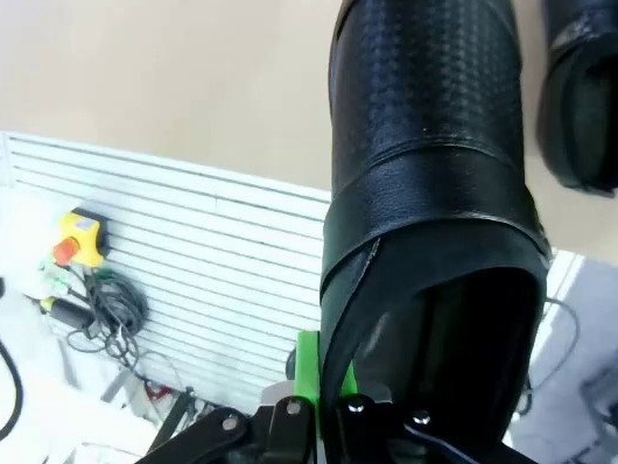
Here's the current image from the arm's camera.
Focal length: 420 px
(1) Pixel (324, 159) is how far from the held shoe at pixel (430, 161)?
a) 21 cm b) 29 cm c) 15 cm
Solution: b
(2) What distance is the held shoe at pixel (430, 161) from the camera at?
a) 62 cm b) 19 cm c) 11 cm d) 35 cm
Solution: c
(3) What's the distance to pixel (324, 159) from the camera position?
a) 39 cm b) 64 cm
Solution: a
